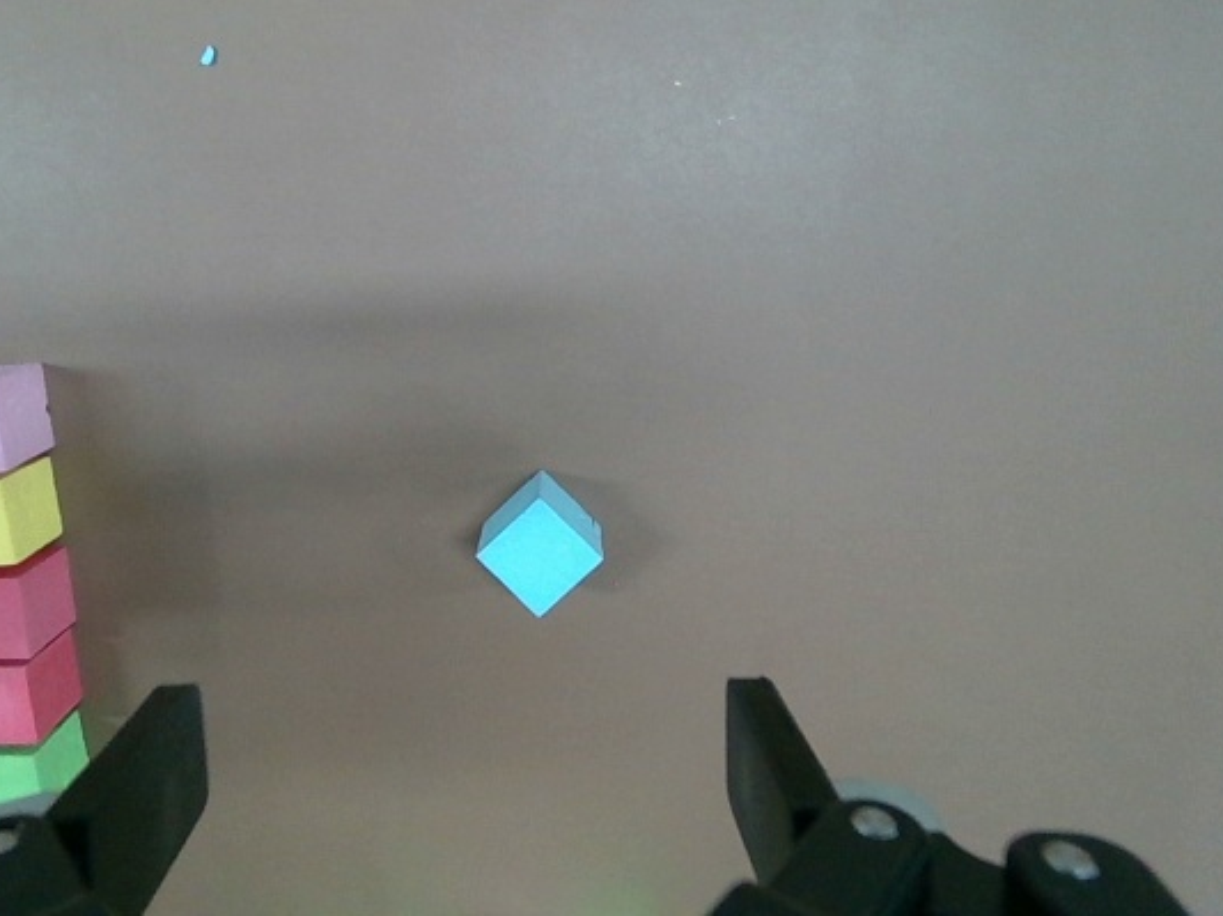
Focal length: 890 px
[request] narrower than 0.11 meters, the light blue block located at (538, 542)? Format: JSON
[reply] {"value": true}
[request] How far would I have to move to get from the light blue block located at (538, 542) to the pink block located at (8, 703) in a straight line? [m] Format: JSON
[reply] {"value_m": 0.391}
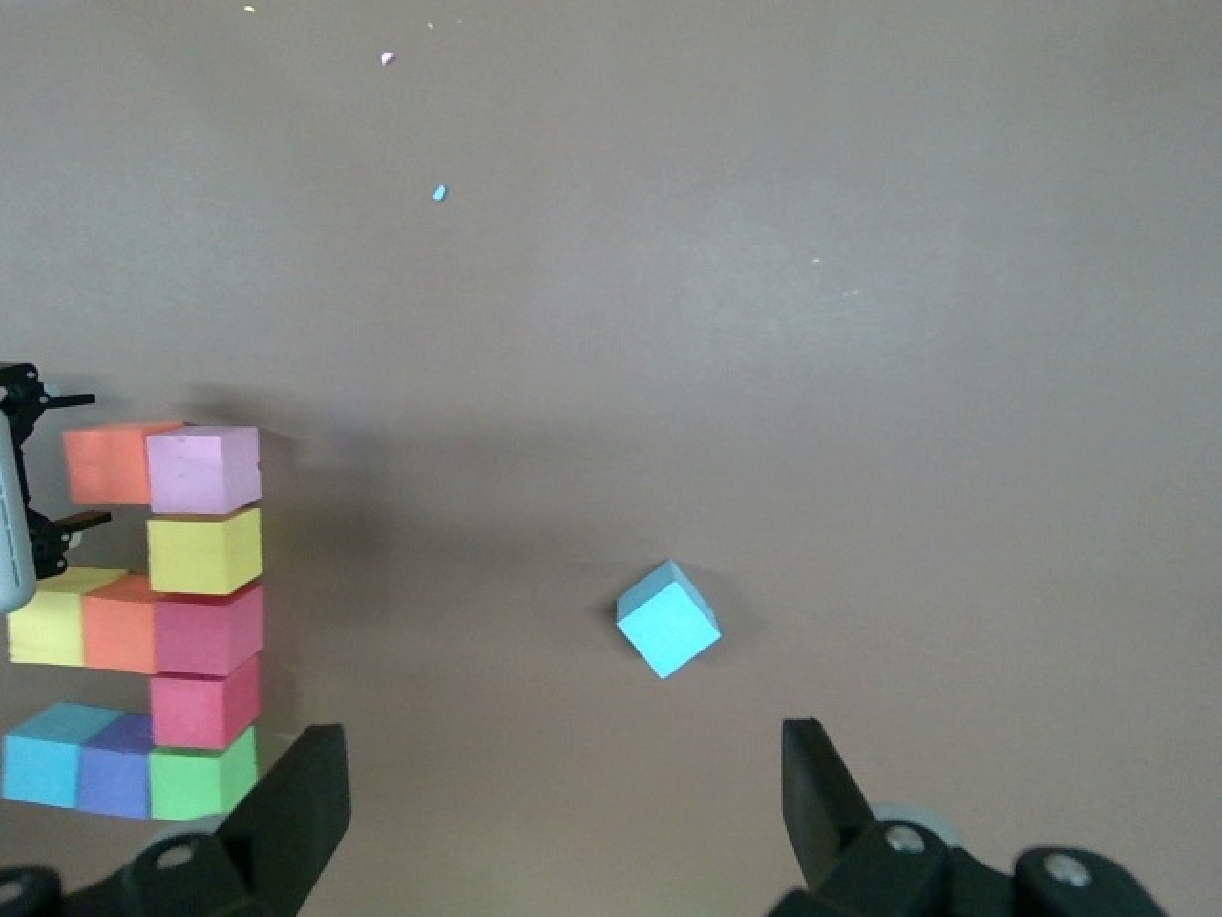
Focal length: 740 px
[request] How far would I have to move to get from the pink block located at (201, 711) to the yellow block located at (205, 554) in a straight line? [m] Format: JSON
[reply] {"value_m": 0.134}
